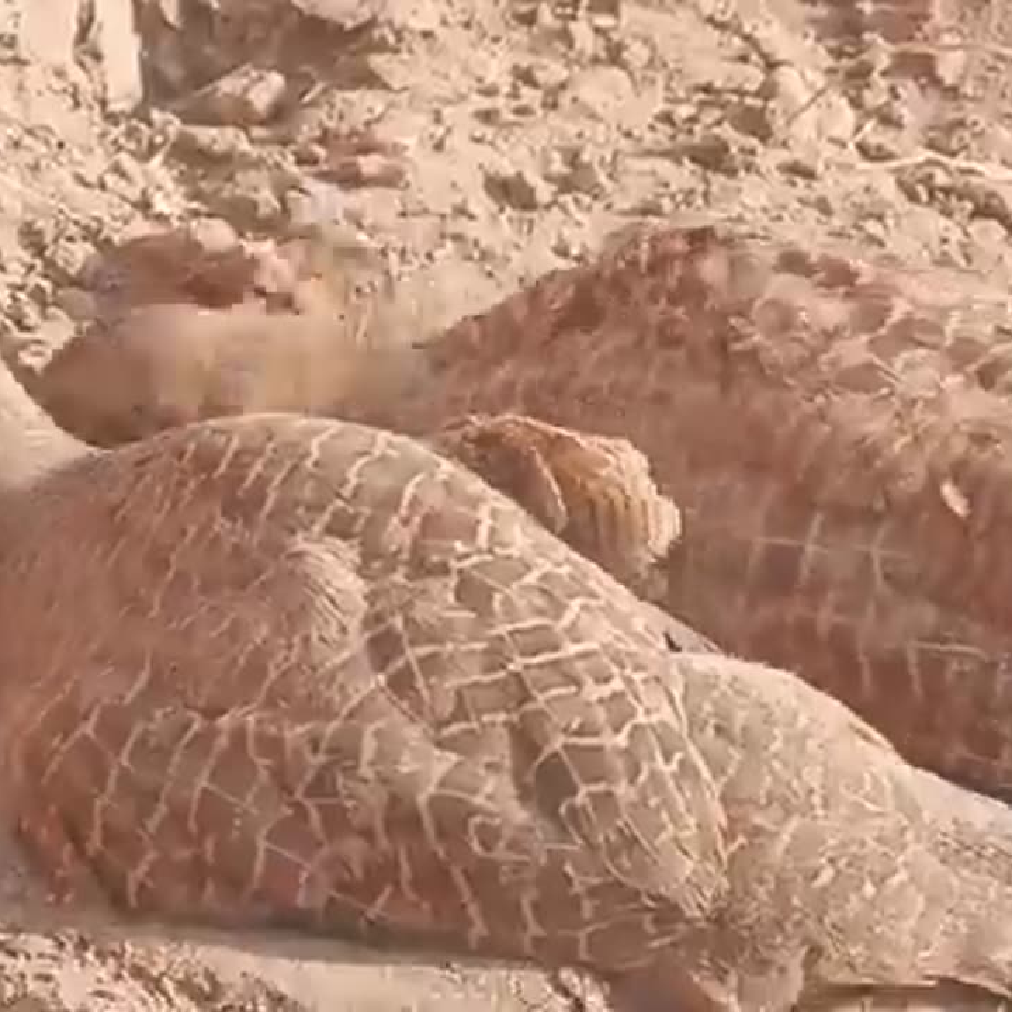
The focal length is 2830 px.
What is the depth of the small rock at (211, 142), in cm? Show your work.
Edge pixels: (170, 141), (252, 146)
Real span ≈ 9.2 cm
Span in pixels = sqrt((252 - 170)^2 + (146 - 141)^2) = 82 px
Distance = focal length * real span / span in pixels = 2830 * 9.2 / 82 = 317.5 cm
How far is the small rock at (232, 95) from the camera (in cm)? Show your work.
Edge pixels: (185, 121), (280, 73)
Real span ≈ 12.2 cm
Span in pixels = sqrt((280 - 185)^2 + (121 - 73)^2) = 106 px
Distance = focal length * real span / span in pixels = 2830 * 12.2 / 106 = 325.7 cm
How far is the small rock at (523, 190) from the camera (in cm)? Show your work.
Edge pixels: (484, 181), (554, 196)
Real span ≈ 7.8 cm
Span in pixels = sqrt((554 - 484)^2 + (196 - 181)^2) = 72 px
Distance = focal length * real span / span in pixels = 2830 * 7.8 / 72 = 306.6 cm
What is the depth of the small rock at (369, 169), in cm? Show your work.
Edge pixels: (319, 171), (407, 171)
Real span ≈ 9.7 cm
Span in pixels = 407 - 319 = 88 px
Distance = focal length * real span / span in pixels = 2830 * 9.7 / 88 = 311.9 cm
